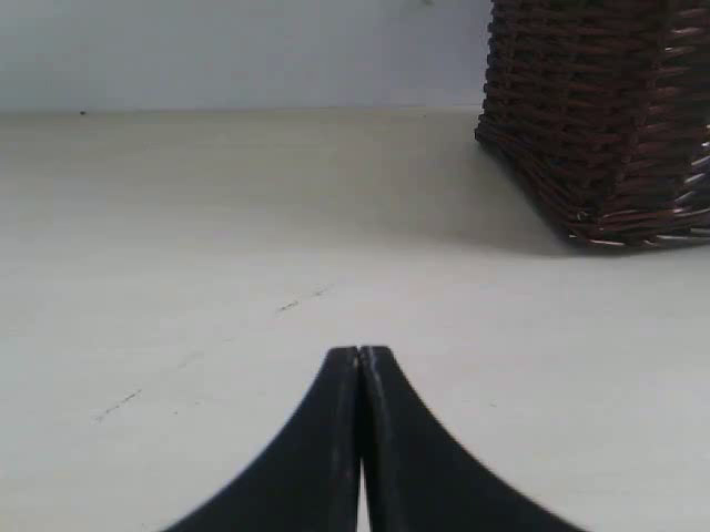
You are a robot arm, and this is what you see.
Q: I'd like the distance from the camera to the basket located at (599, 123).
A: 39.6 cm.
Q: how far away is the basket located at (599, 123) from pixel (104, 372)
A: I get 36.8 cm.
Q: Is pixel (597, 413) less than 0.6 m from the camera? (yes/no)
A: Yes.
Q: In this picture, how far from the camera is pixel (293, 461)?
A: 7.4 cm.
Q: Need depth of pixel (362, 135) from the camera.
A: About 60.5 cm.
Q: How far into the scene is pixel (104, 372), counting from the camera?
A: It's 32.1 cm away.
